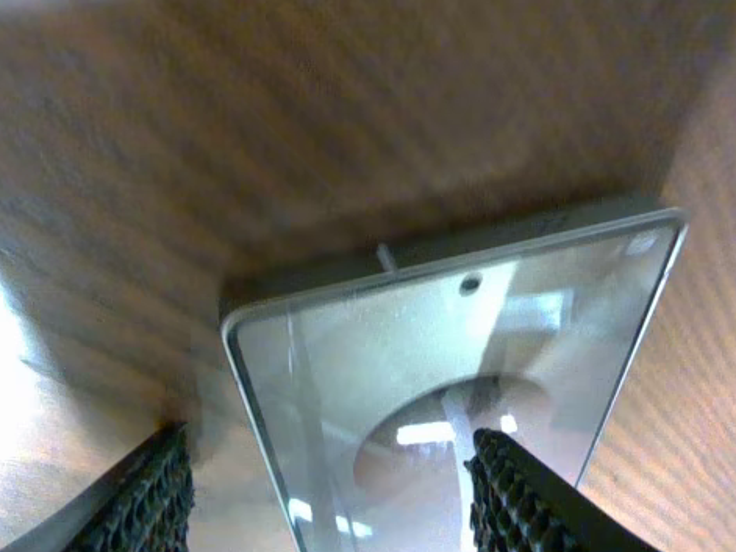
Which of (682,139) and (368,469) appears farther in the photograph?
(368,469)

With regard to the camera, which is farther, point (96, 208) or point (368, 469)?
point (368, 469)

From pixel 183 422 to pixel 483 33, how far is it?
0.08 metres

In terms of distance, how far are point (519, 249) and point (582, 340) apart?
30 millimetres

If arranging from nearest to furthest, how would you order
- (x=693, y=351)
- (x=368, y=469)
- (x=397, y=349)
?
(x=397, y=349)
(x=368, y=469)
(x=693, y=351)

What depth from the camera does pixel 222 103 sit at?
0.06 m

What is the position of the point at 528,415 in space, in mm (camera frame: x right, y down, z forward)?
(36, 31, 115)

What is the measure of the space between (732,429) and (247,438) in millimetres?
173

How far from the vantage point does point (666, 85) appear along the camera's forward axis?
0.08 m

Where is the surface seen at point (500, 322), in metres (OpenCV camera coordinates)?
(0.024, 0.008, 0.093)

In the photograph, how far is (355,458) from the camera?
0.11 metres

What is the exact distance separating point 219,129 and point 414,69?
27 millimetres

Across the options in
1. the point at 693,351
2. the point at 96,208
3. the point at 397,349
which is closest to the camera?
the point at 96,208

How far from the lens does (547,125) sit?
0.08 meters

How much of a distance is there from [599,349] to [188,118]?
89mm

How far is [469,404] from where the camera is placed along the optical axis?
10.7 cm

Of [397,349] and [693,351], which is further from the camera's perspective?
[693,351]

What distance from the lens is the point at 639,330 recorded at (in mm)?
105

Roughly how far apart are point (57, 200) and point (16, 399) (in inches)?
1.53

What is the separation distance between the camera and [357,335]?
8.6cm

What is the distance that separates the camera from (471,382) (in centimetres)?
10.2

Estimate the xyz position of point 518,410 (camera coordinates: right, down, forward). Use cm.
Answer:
(3.3, 3.0, 11.3)

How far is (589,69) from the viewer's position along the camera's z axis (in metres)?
0.08
